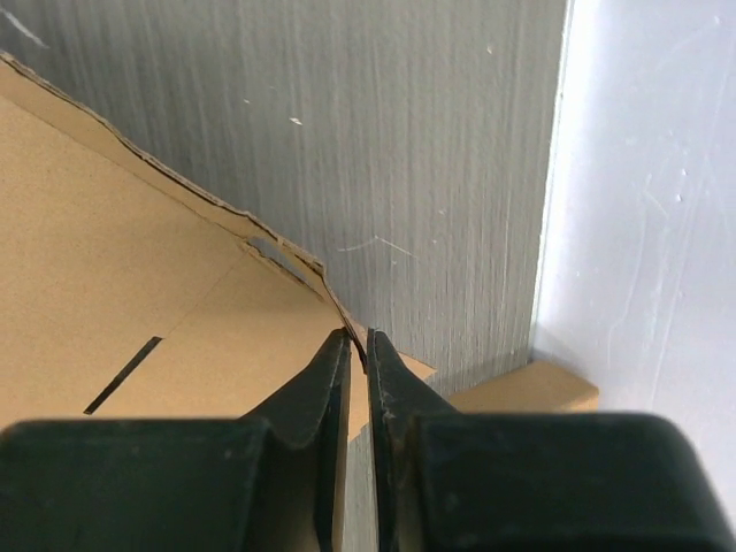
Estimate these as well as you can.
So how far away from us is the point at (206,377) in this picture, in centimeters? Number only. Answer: 22.8
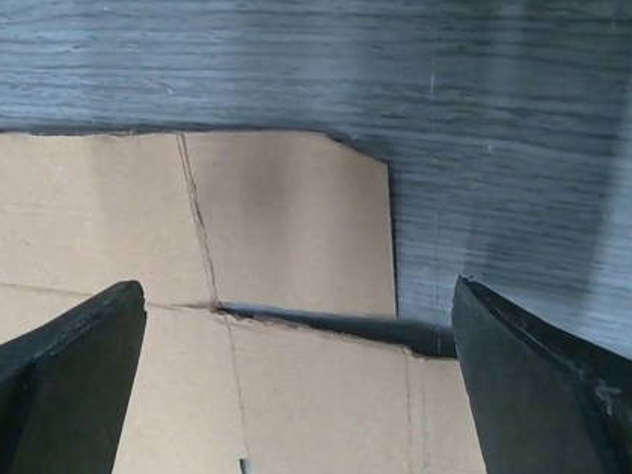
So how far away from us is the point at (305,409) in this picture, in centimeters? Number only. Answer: 19.6
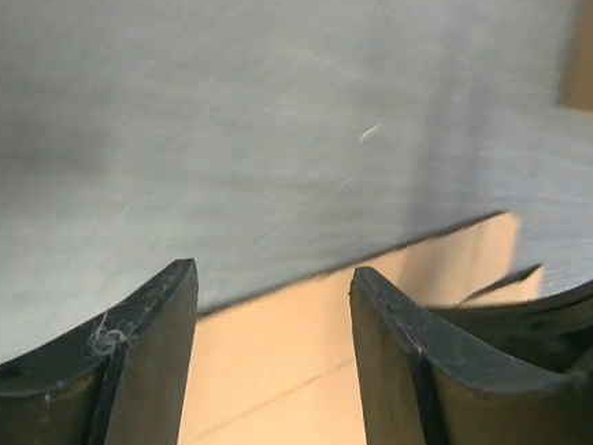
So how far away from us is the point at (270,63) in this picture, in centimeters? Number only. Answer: 21.5
